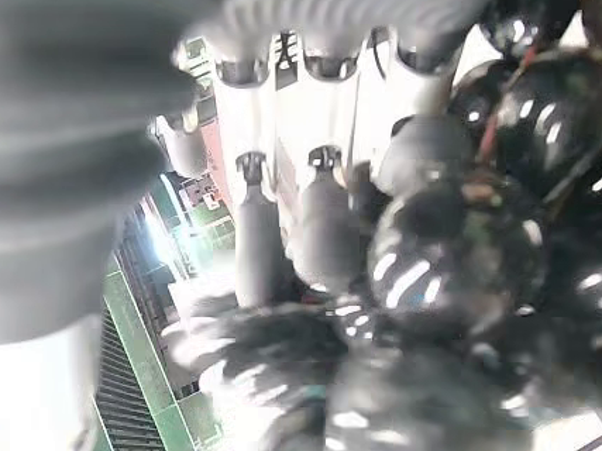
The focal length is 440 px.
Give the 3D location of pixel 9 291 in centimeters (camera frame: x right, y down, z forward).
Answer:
(-5.1, 1.1, 7.4)

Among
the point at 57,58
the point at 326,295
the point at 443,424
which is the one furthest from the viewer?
the point at 326,295

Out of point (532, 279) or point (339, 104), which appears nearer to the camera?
point (532, 279)

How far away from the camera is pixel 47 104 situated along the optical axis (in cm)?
5.4

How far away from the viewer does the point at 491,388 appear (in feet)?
0.265

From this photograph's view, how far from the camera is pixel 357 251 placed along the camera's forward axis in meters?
0.104

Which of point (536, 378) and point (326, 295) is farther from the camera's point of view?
point (326, 295)

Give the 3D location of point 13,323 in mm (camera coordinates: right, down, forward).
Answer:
(-57, 19, 82)

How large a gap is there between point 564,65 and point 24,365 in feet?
0.432

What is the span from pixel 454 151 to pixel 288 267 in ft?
0.167

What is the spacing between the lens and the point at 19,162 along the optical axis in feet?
0.192

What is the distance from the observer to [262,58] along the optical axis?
0.118 m

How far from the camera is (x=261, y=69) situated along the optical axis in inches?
4.89

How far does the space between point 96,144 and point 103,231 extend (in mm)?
19

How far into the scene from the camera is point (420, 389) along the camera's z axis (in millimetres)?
80

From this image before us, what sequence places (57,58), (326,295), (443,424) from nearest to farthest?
(57,58) → (443,424) → (326,295)

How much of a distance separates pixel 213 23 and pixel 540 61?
64mm

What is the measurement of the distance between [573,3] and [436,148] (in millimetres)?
40

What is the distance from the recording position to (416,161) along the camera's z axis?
102 mm

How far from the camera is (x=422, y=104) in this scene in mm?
110

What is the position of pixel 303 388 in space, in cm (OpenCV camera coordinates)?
(0.1, 3.6, 9.7)

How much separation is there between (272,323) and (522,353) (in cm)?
5.3

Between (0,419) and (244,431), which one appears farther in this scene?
(0,419)
